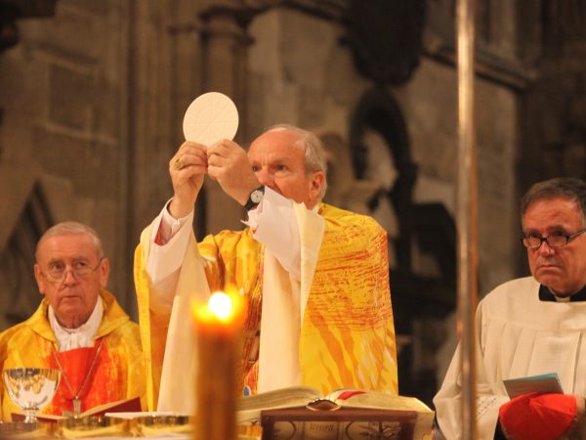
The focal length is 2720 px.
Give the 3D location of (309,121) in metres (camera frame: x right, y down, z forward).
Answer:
(0.14, -0.85, 23.47)

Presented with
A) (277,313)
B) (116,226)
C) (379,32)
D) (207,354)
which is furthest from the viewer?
(379,32)

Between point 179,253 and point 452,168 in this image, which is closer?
point 179,253

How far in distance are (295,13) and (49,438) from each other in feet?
52.5

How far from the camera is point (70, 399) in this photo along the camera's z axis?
1110cm

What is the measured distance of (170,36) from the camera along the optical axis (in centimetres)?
2000

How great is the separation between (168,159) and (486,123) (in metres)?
11.1

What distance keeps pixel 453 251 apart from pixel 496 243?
1806 millimetres

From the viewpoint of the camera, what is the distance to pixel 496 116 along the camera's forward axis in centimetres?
3055

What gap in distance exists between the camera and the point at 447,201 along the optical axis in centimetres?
2781

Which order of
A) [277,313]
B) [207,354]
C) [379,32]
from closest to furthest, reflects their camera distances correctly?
1. [207,354]
2. [277,313]
3. [379,32]

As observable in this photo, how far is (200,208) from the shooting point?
63.9 feet

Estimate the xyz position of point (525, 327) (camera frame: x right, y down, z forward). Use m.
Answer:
(0.87, 0.40, 10.23)

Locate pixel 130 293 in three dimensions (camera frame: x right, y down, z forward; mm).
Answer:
(-1116, 506, 18681)

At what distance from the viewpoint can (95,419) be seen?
759 centimetres

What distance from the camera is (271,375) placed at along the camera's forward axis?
950 centimetres

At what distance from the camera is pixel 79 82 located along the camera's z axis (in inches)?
731

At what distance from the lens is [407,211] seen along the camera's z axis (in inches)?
1035

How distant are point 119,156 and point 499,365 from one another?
9.18 m

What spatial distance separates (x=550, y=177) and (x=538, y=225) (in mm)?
20337

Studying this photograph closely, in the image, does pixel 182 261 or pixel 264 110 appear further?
pixel 264 110

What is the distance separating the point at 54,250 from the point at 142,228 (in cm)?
776

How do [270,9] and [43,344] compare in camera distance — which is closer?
[43,344]
